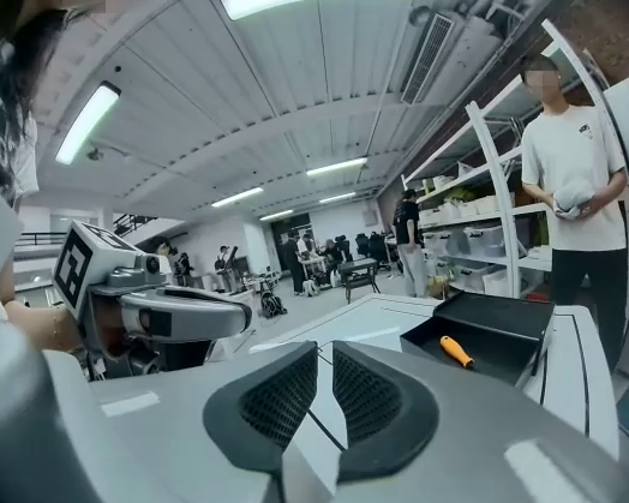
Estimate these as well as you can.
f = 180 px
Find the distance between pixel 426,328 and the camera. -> About 37.1 cm
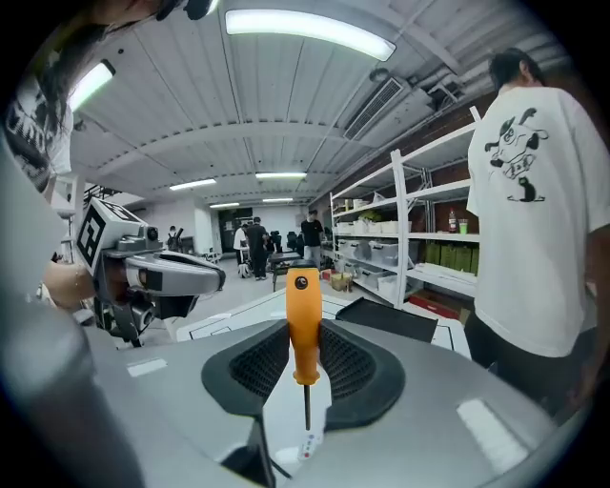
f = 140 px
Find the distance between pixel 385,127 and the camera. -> About 159.5 cm
